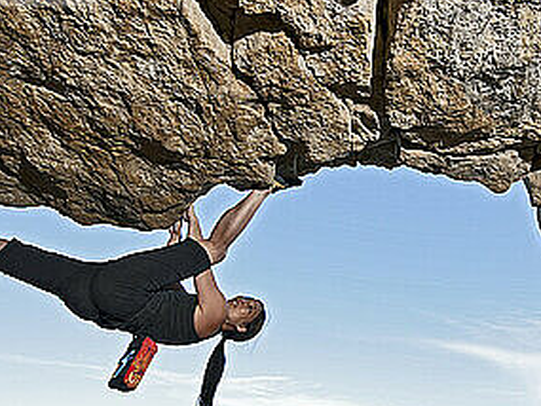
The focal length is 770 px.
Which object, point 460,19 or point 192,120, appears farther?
point 192,120

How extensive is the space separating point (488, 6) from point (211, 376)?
3.28 meters

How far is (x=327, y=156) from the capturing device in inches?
106

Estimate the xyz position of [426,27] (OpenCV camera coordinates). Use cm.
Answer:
(42, -47, 204)

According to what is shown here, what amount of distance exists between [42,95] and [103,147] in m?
0.31

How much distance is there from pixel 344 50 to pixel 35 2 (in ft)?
2.65

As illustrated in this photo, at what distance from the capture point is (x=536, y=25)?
6.57ft

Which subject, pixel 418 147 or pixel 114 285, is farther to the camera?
pixel 114 285

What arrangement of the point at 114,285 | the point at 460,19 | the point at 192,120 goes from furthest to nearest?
the point at 114,285
the point at 192,120
the point at 460,19

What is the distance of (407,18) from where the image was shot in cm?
201

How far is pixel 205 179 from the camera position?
113 inches

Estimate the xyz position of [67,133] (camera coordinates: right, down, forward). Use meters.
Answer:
(-0.66, -0.23, 2.67)

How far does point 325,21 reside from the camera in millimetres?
2044

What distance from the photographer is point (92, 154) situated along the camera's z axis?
277cm

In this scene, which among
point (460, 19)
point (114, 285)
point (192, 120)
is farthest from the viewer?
point (114, 285)

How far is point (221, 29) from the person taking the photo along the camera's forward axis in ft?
7.04

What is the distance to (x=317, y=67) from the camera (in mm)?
2229

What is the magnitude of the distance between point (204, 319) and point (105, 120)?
73.2 inches

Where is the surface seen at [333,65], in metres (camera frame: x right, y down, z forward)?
(0.18, -0.39, 2.22)

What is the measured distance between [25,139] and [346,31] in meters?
1.23

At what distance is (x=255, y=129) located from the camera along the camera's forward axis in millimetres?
2555

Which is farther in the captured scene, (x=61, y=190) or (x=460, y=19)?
(x=61, y=190)

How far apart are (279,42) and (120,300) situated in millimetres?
1998
